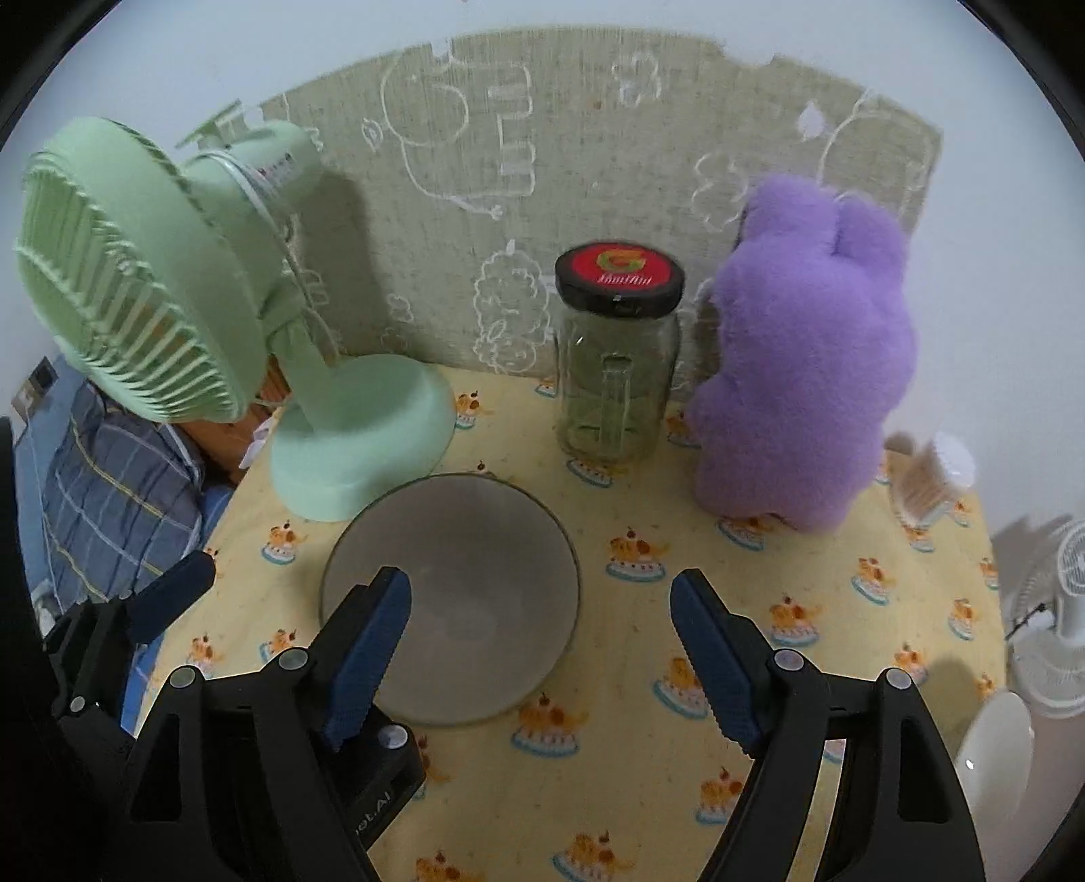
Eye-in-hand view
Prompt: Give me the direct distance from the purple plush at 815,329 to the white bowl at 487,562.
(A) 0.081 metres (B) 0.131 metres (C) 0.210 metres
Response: (C) 0.210 metres

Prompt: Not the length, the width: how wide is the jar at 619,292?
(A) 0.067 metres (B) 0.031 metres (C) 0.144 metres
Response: (A) 0.067 metres

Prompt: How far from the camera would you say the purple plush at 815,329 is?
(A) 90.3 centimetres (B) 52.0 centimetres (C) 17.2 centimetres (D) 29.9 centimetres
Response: (C) 17.2 centimetres

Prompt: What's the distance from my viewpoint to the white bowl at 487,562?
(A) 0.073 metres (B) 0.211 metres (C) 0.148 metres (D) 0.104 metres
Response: (B) 0.211 metres

